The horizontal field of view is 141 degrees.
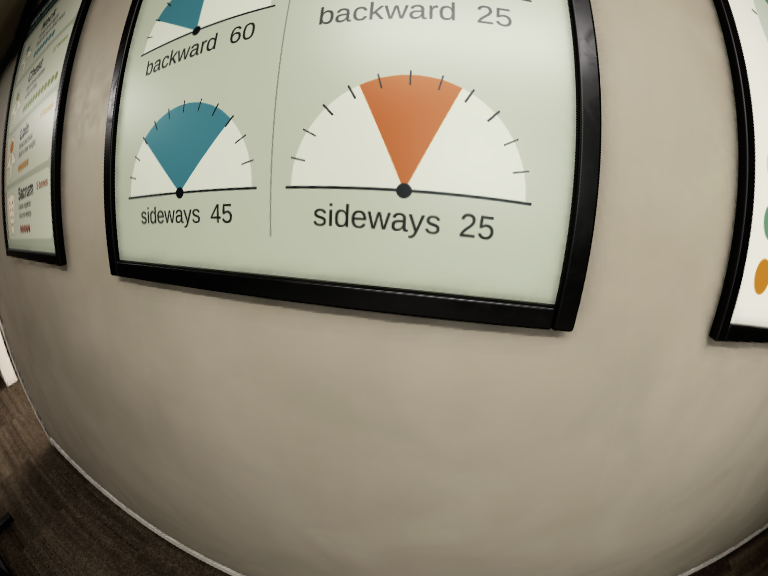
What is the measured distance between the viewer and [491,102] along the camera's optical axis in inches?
9.86

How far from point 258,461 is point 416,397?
334 mm

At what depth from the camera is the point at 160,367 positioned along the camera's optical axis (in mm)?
450

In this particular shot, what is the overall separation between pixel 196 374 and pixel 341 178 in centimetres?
38.8

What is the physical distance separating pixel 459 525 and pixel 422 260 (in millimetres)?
490

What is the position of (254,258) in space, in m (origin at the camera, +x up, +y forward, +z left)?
(0.034, 0.338, 0.150)

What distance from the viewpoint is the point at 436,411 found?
371 mm

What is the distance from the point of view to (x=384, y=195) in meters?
0.295

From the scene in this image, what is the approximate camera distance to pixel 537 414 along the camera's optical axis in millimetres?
350

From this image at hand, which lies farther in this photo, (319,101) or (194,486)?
(194,486)

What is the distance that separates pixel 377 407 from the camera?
38.4 cm

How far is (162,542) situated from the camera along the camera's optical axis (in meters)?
0.841

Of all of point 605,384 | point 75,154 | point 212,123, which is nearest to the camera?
point 212,123

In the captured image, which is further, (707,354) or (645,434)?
(645,434)

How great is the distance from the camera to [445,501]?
0.424m

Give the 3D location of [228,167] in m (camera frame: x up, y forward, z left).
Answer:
(0.140, 0.312, 0.180)

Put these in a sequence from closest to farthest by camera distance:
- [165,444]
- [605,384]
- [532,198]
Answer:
[532,198] → [605,384] → [165,444]

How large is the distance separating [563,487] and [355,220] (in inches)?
20.52

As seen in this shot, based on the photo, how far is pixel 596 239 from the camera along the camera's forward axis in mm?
279

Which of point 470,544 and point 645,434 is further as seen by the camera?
point 470,544

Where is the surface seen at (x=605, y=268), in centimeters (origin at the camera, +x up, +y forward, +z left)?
(2.2, 28.6, -24.6)

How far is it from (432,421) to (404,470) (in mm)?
112

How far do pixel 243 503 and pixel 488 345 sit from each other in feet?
2.107
